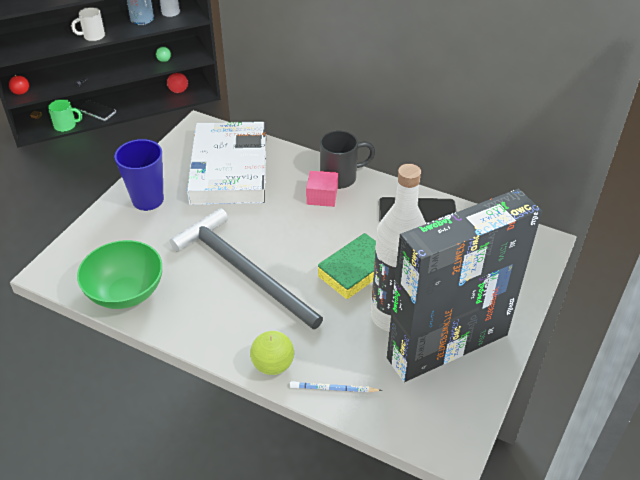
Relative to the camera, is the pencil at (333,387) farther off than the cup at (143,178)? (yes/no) no
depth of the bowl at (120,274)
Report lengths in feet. 4.3
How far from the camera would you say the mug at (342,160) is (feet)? 4.7
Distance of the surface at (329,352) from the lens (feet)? 4.0
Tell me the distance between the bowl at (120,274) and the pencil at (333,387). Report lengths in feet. 1.4
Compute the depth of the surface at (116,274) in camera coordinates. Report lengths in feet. 4.3
